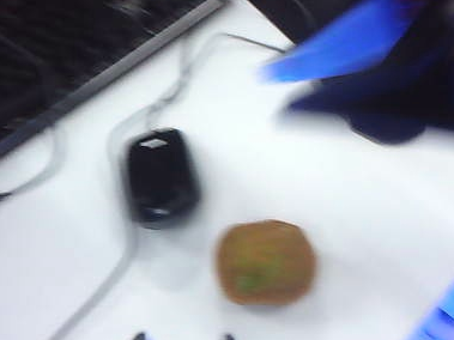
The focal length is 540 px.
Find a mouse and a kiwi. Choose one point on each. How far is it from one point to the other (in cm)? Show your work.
Mouse: at (162, 180), depth ≈ 39.3 cm
Kiwi: at (266, 257), depth ≈ 34.3 cm
Gap across the image ≈ 8.5 cm
Depth gap = 39.3 - 34.3 = 5.0 cm
Distance = √(gap across the image² + depth gap²) = √(8.5² + 5.0²) = 9.9 cm
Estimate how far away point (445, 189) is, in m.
0.448
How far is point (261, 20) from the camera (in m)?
0.610
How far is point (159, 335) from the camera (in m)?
0.354
